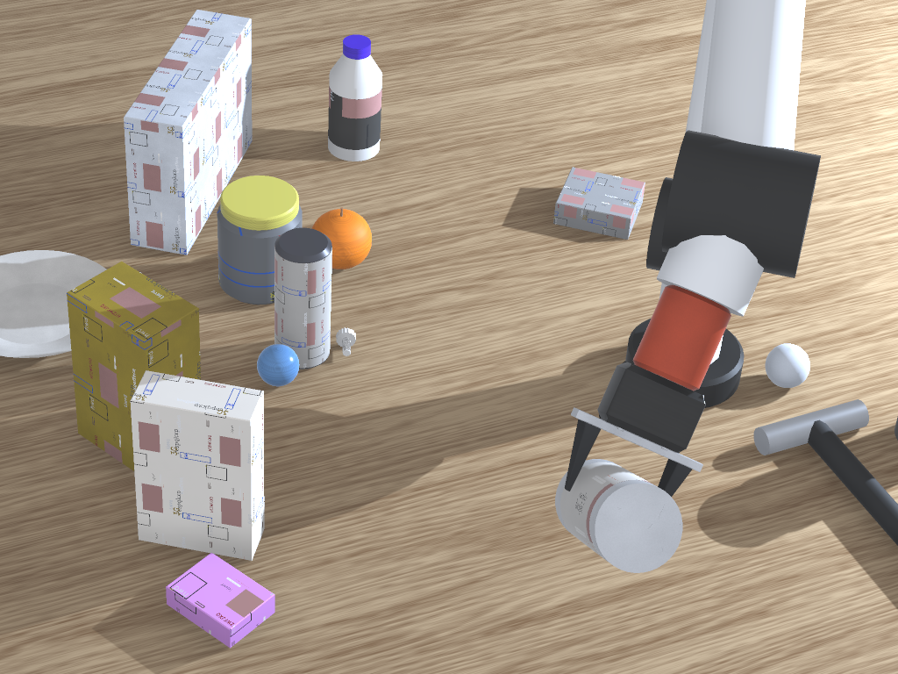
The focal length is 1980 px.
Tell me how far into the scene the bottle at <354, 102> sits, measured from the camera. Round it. 7 ft
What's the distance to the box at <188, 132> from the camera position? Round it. 6 ft
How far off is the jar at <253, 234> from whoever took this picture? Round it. 6 ft
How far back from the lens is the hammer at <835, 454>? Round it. 6 ft
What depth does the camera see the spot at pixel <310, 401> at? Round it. 6 ft
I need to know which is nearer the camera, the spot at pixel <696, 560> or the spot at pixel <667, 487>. the spot at pixel <667, 487>
